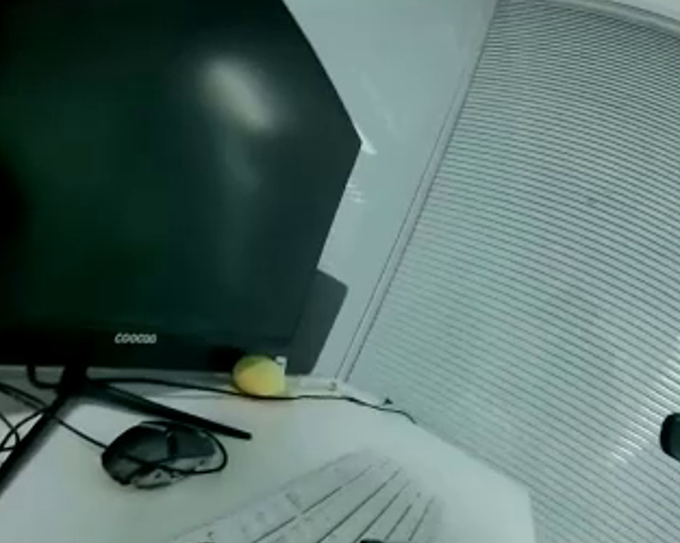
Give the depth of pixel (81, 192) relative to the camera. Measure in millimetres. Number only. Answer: 191
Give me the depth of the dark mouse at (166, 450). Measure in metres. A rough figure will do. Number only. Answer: 0.22
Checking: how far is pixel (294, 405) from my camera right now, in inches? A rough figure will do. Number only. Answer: 22
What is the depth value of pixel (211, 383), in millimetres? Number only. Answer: 486
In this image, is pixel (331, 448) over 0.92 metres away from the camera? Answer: No.
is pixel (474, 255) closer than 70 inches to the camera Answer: Yes.
